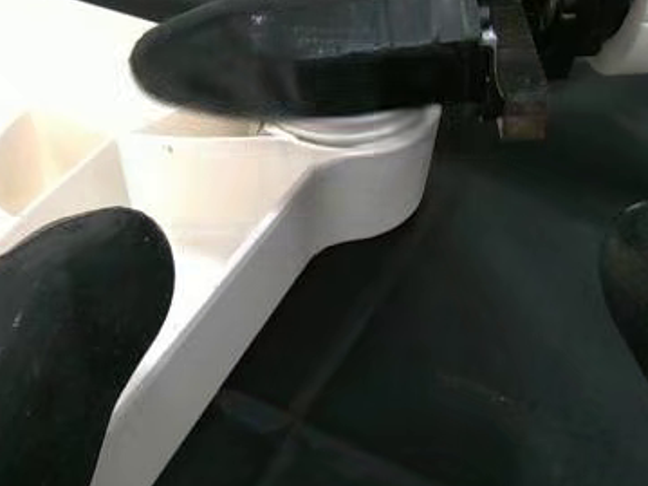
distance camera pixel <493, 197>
It's 24.9cm away.
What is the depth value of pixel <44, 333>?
About 6.9cm.
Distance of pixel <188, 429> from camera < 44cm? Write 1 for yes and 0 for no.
1
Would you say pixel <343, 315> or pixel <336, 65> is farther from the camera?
Pixel <343, 315> is more distant.
